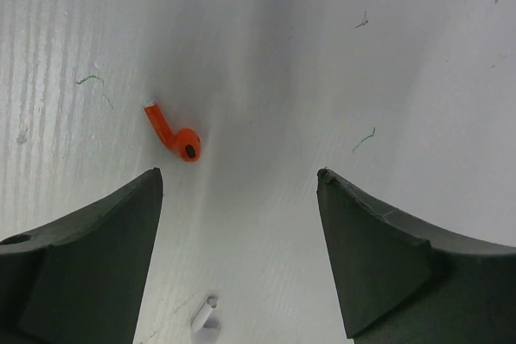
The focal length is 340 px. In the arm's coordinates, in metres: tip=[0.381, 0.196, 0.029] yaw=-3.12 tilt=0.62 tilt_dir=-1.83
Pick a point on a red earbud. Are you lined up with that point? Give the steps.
Red earbud: at (185, 144)
Where the gripper would land, going straight down: (232, 161)
Gap right in the image: about -0.023 m
Gap up in the image: about 0.015 m
Image right, in the arm's axes = (cos(yaw), sin(yaw)) = (cos(-3.12), sin(-3.12)) = (-1.000, -0.022)
Image up, in the arm's axes = (-sin(yaw), cos(yaw)) = (0.022, -1.000)
Move = gap right * image right + gap up * image up = -0.023 * (-1.000, -0.022) + 0.015 * (0.022, -1.000) = (0.023, -0.014) m
New position = tip + move = (0.381, 0.196) + (0.023, -0.014) = (0.404, 0.182) m
Length of the move = sqrt(0.023^2 + (-0.014)^2) = 0.027 m
Lined up (within 0.02 m)? 0.027 >= 0.02, so no
